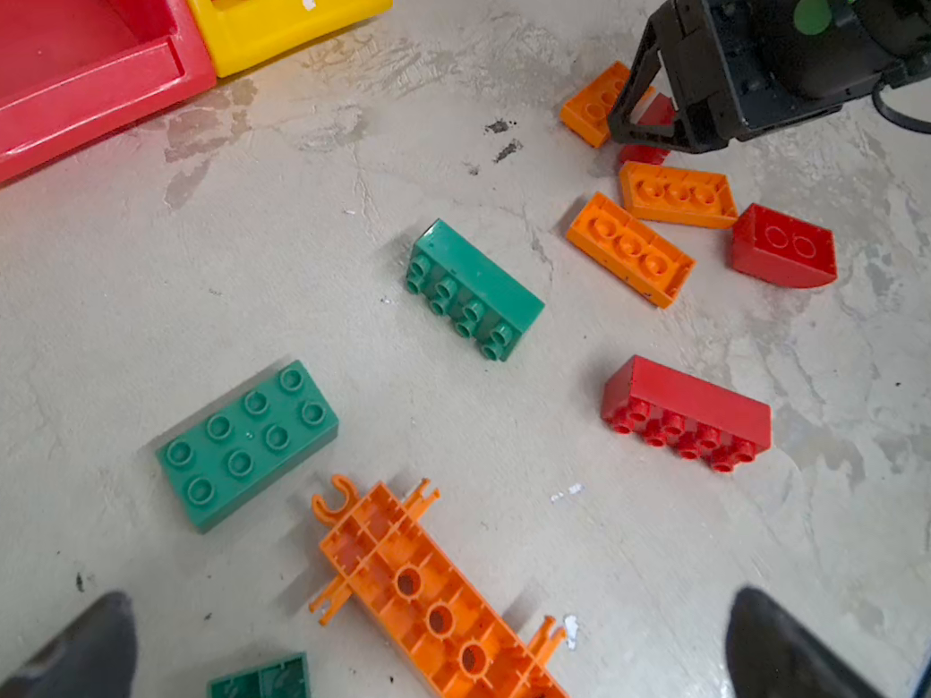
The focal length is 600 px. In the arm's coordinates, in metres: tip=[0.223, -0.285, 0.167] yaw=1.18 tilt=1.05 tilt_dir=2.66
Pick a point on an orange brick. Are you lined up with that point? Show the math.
Orange brick: at (609, 232)
Spot straight below the gripper: (359, 662)
Error right in the image ≈ 0.126 m
Error up in the image ≈ 0.187 m
Image right, in the arm's axes = (cos(yaw), sin(yaw)) = (cos(1.18), sin(1.18)) = (0.381, 0.925)
Image up, in the arm's axes = (-sin(yaw), cos(yaw)) = (-0.925, 0.381)
Move = error right × image right + error up × image up = 0.126 × (0.381, 0.925) + 0.187 × (-0.925, 0.381) = (-0.125, 0.188) m
Target = tip + move = (0.223, -0.285) + (-0.125, 0.188) = (0.098, -0.097) m
Length of the move = √((-0.125)² + 0.188²) = 0.226 m
Lined up (within 0.02 m)? 0.226 ≥ 0.02, so no
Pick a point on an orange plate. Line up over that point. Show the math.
Orange plate: at (495, 686)
Spot straight below the gripper: (359, 662)
Error right in the image ≈ 0.046 m
Error up in the image ≈ -0.008 m
Image right, in the arm's axes = (cos(yaw), sin(yaw)) = (cos(1.18), sin(1.18)) = (0.381, 0.925)
Image up, in the arm's axes = (-sin(yaw), cos(yaw)) = (-0.925, 0.381)
Move = error right × image right + error up × image up = 0.046 × (0.381, 0.925) + (-0.008) × (-0.925, 0.381) = (0.025, 0.040) m
Target = tip + move = (0.223, -0.285) + (0.025, 0.040) = (0.248, -0.245) m
Length of the move = √(0.025² + 0.040²) = 0.047 m
Lined up to begin with (within 0.02 m)? 0.047 ≥ 0.02, so no
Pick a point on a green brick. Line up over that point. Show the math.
Green brick: at (226, 459)
Spot straight below the gripper: (359, 662)
Error right in the image ≈ -0.055 m
Error up in the image ≈ 0.063 m
Image right, in the arm's axes = (cos(yaw), sin(yaw)) = (cos(1.18), sin(1.18)) = (0.381, 0.925)
Image up, in the arm's axes = (-sin(yaw), cos(yaw)) = (-0.925, 0.381)
Move = error right × image right + error up × image up = -0.055 × (0.381, 0.925) + 0.063 × (-0.925, 0.381) = (-0.079, -0.027) m
Target = tip + move = (0.223, -0.285) + (-0.079, -0.027) = (0.144, -0.312) m
Length of the move = √((-0.079)² + (-0.027)²) = 0.083 m
Lined up to begin with (within 0.02 m)? 0.083 ≥ 0.02, so no
